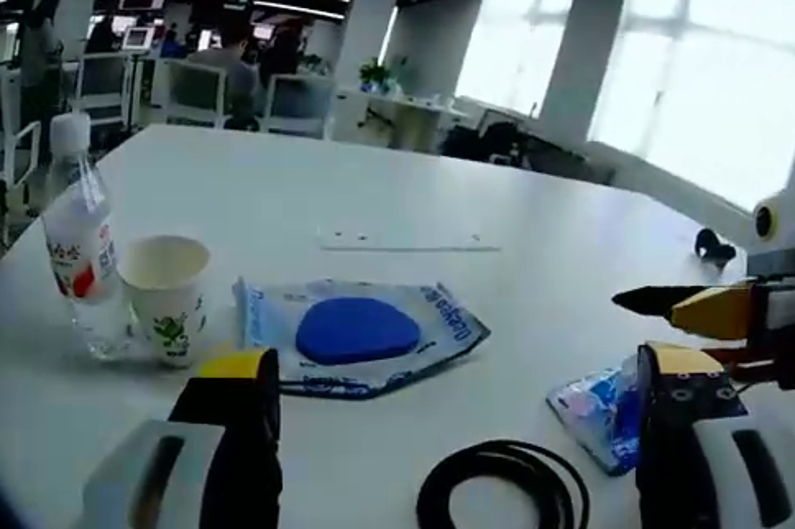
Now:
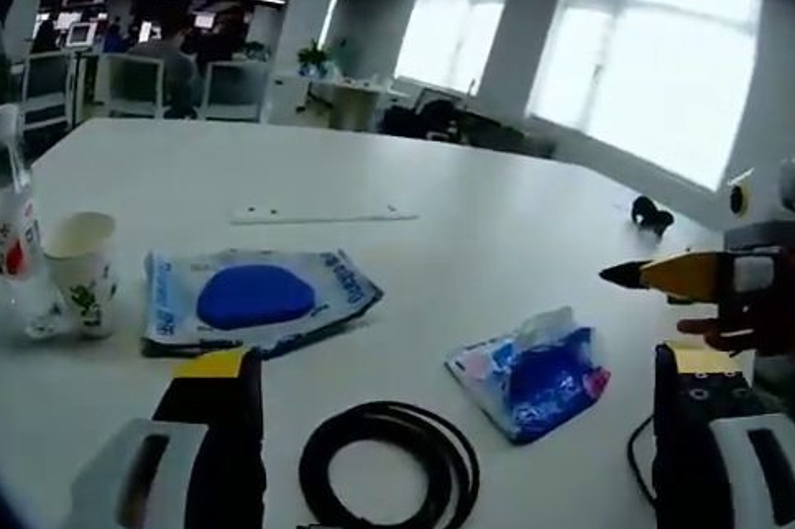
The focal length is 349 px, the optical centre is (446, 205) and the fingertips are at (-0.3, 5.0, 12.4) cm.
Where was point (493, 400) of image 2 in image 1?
[594, 436]
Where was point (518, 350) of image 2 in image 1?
[621, 389]
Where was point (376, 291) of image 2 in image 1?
[483, 329]
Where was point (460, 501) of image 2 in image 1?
out of view
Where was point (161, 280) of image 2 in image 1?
[255, 310]
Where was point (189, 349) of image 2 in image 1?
[293, 385]
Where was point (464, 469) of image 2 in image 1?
[569, 503]
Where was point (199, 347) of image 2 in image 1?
[302, 384]
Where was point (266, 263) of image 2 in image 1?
[366, 296]
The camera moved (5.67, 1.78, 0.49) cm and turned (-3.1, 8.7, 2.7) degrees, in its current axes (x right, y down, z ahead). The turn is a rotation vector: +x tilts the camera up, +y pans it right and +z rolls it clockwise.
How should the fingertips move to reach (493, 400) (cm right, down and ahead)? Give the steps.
Same point in image 1: (594, 436)
Lens distortion: too large to triangulate
Estimated depth ≈ 23.5 cm
Right of the camera ≈ 3.6 cm
Down from the camera ≈ 14.9 cm
From the fingertips = (right, down, depth) − fingertips = (3.6, 14.9, 23.5) − (-0.3, 5.0, 12.4) = (3.9, 9.9, 11.1) cm
Between the fingers? no
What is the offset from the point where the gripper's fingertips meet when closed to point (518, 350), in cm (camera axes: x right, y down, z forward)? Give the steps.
Same point in image 1: (621, 389)
Lens distortion: too large to triangulate
Estimated depth ≈ 24.9 cm
Right of the camera ≈ 5.5 cm
Down from the camera ≈ 11.2 cm
From the fingertips = (right, down, depth) − fingertips = (5.5, 11.2, 24.9) − (-0.3, 5.0, 12.4) = (5.8, 6.2, 12.5) cm
Between the fingers? no
